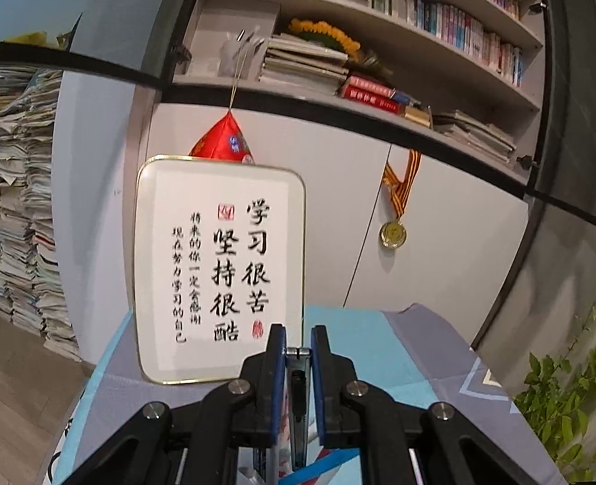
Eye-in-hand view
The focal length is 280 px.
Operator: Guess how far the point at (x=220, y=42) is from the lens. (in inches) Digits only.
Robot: 20.3
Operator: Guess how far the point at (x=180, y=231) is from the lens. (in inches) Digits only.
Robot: 10.3
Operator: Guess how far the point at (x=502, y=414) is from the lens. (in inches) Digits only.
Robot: 10.3
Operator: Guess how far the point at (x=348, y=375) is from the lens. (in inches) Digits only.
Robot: 3.4
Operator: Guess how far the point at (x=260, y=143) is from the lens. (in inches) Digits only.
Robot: 20.8
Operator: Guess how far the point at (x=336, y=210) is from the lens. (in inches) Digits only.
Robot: 23.4
